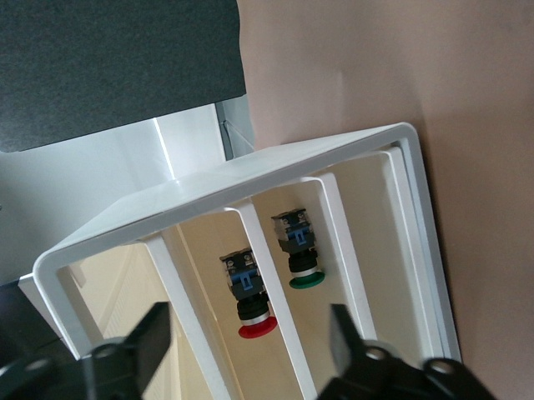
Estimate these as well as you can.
Input: What depth would a depth sensor at the camera report for the button seen at x=254, y=304?
A: 298 mm
B: 646 mm
Output: A
